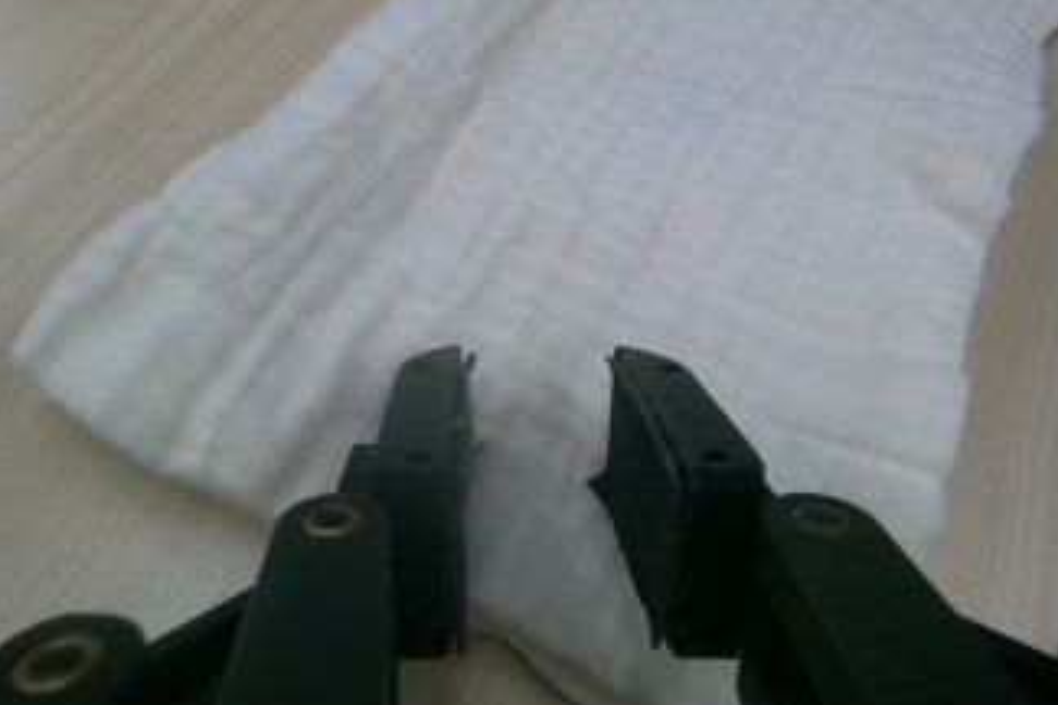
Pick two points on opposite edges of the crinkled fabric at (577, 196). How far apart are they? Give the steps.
Actual size ≈ 14.8 cm
Endpoints: (330, 55), (962, 417)
Apparent size = sqrt((962 - 330)^2 + (417 - 55)^2) = 728 px
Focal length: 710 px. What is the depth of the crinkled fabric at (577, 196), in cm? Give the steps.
Depth = focal length * actual size / apparent size = 710 * 14.8 / 728 = 14.4 cm
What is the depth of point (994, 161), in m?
0.172
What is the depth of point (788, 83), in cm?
17.3
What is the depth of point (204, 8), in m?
0.153
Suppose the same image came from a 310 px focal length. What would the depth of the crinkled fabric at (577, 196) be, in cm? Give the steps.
Depth = focal length * actual size / apparent size = 310 * 14.8 / 728 = 6.3 cm
